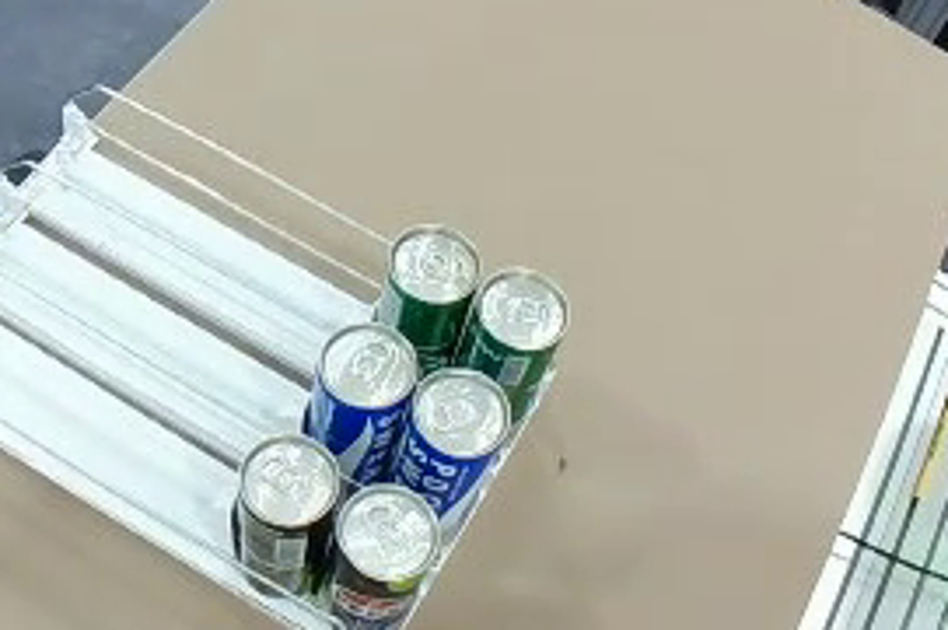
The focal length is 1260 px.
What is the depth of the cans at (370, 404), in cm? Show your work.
Real size ≈ 5.0 cm
Edge pixels: (311, 385), (404, 415)
Size in pixels = √((404 - 311)² + (415 - 385)²) = 98 px
Distance from the camera = focal length × real size / size in pixels = 1260 × 5.0 / 98 = 64.3 cm
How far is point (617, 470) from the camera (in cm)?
80.0
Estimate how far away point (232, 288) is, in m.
0.820
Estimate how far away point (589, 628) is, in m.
0.747
